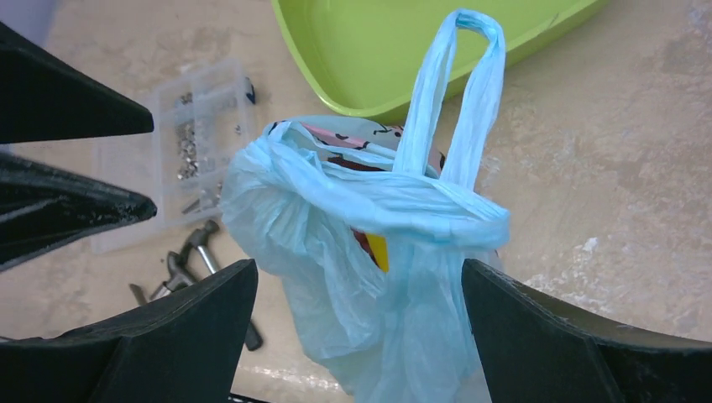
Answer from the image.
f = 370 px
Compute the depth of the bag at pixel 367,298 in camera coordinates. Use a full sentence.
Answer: The camera sees the bag at pixel 367,298 at a depth of 22.3 cm.
